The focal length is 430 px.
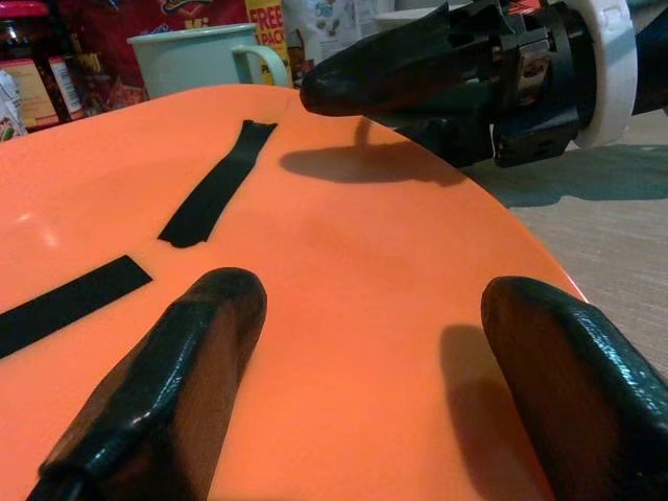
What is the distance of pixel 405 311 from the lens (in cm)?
11.4

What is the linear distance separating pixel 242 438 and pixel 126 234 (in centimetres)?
9.4

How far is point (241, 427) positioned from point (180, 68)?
0.231 meters

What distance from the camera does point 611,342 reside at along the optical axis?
65 millimetres

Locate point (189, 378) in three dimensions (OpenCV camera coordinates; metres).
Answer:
(-0.022, 0.019, 0.062)

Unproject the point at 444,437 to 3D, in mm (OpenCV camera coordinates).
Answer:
(21, 37, 85)

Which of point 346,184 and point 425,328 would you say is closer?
point 425,328

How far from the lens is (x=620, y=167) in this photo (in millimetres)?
201

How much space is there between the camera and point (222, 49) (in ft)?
0.834

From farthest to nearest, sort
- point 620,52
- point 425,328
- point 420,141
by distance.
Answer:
point 420,141 > point 620,52 > point 425,328

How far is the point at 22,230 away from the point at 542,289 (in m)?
0.164

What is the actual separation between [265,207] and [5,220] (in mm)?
90

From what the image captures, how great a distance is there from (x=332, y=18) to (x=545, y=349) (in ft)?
1.447

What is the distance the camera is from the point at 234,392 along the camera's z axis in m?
0.084

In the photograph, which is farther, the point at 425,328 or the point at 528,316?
the point at 425,328

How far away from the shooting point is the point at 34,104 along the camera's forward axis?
31.3 centimetres

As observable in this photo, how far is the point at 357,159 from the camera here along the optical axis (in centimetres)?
17.4

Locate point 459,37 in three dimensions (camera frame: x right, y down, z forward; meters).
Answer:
(0.040, -0.071, 0.139)

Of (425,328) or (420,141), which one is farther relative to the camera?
(420,141)

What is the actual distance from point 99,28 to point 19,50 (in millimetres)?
57

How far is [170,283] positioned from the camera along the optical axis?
0.426ft

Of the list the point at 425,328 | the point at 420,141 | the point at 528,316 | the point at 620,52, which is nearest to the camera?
the point at 528,316

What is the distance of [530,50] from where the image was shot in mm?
138
